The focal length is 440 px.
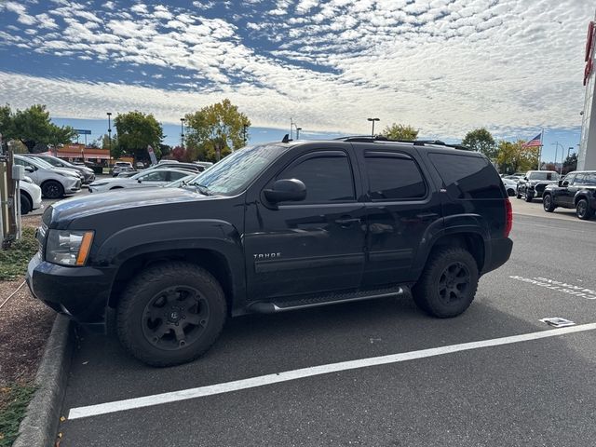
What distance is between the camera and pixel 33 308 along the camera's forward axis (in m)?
4.32

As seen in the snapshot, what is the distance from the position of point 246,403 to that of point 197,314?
2.78ft

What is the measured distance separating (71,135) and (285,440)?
237 ft

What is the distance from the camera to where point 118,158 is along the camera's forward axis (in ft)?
255

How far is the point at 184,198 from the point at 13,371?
1.71m

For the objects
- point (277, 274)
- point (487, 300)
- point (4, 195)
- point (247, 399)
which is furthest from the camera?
point (4, 195)

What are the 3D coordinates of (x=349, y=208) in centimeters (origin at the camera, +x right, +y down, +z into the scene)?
(47, -14, 397)

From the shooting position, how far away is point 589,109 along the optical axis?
31.0 meters

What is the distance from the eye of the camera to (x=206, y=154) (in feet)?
181

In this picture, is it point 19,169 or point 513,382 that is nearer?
point 513,382

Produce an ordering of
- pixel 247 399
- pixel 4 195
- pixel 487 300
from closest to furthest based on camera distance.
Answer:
pixel 247 399 → pixel 487 300 → pixel 4 195

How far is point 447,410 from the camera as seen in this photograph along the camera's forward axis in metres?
2.93

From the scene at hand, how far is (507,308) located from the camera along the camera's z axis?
509 centimetres

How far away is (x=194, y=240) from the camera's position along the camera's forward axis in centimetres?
333

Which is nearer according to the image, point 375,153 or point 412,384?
point 412,384

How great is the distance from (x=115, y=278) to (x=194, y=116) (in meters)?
56.2

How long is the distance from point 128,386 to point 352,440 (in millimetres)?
1652

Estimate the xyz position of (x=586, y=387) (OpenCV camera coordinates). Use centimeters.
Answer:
(215, 123, 327)

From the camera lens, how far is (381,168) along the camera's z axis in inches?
169

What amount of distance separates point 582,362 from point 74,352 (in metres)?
4.26

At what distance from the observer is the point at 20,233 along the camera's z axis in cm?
732

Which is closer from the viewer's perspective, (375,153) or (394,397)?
(394,397)

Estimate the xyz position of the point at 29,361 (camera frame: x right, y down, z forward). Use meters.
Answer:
(-1.98, 1.02, 3.23)
